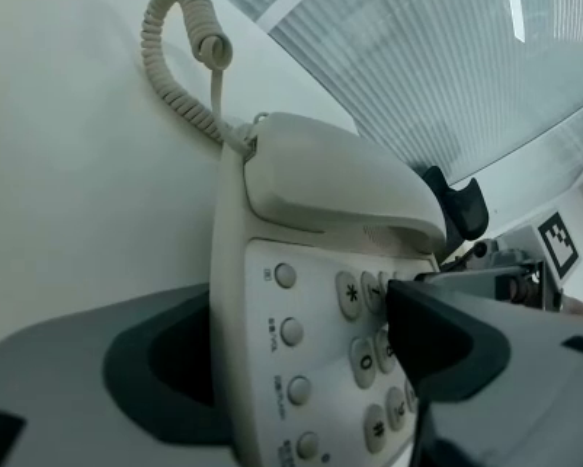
The surface at 144,266 lies at a distance from the surface at 505,262 of about 277 mm.
The surface at 276,16 lies at a distance from the surface at 381,130 of about 439 mm.
The surface at 400,138 lies at a distance from the surface at 506,216 of about 1984 mm.
Out of the surface at 400,138 and the surface at 506,216, the one further from the camera is the surface at 506,216.
Given the surface at 144,266 and the surface at 381,130, the farther one from the lens is the surface at 381,130.
